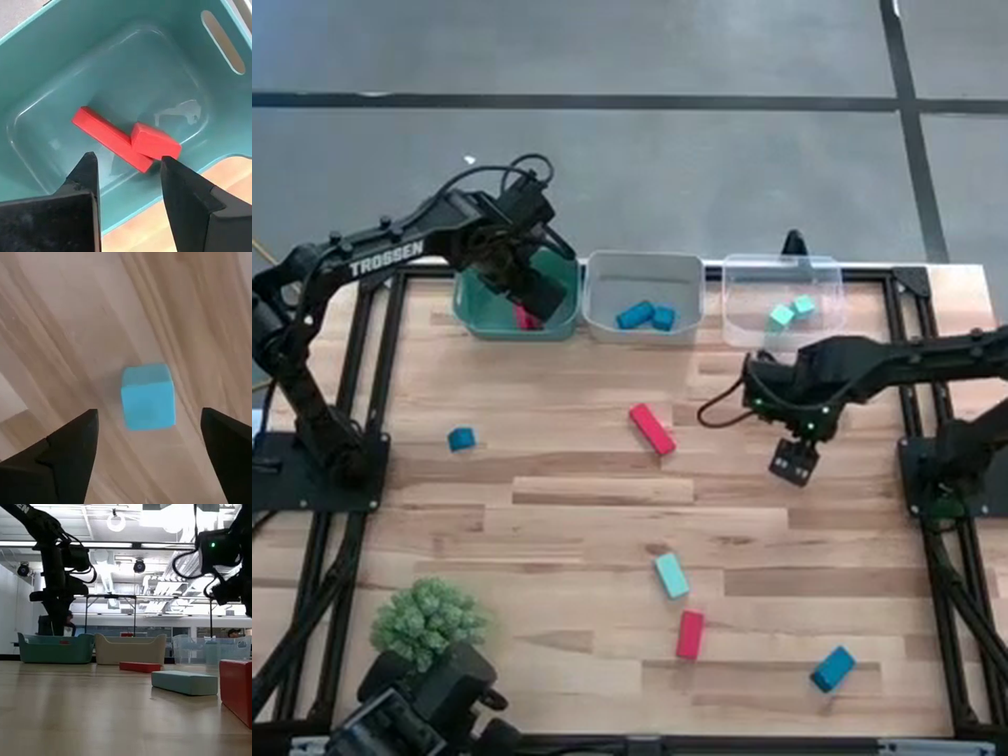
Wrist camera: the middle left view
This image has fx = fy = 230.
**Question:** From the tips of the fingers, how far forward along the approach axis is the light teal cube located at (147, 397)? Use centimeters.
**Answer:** 2 centimeters.

